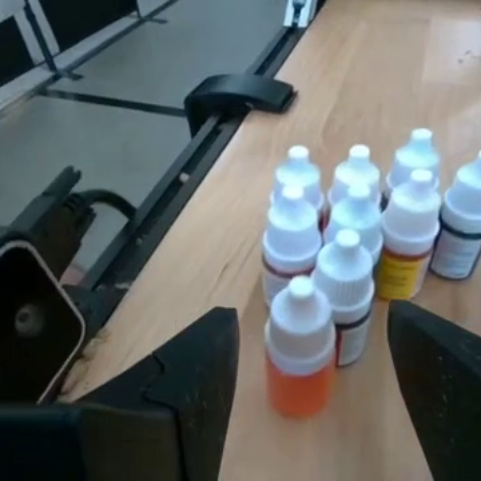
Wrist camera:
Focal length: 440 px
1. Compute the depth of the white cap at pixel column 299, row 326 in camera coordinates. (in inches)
4
